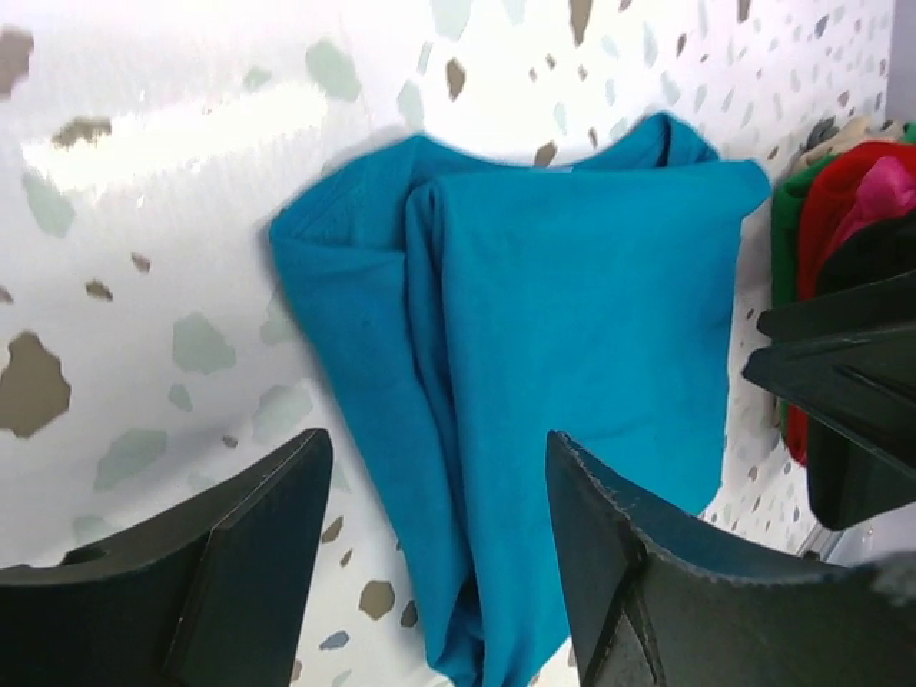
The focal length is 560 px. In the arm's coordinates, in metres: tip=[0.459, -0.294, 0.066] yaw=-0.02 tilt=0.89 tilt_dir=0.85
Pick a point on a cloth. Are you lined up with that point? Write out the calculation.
Cloth: at (484, 307)
Where the gripper would land if lowered vertically: (362, 404)
Gap right in the image ≈ 0.033 m
Gap up in the image ≈ 0.031 m
Image right, in the arm's axes = (cos(yaw), sin(yaw)) = (cos(-0.02), sin(-0.02)) = (1.000, -0.020)
Image up, in the arm's axes = (-sin(yaw), cos(yaw)) = (0.020, 1.000)
Move = gap right × image right + gap up × image up = 0.033 × (1.000, -0.020) + 0.031 × (0.020, 1.000) = (0.034, 0.030) m
New position = tip + move = (0.459, -0.294) + (0.034, 0.030) = (0.493, -0.264) m
Distance to move = √(0.034² + 0.030²) = 0.045 m
Lined up (within 0.02 m)? 0.045 ≥ 0.02, so no
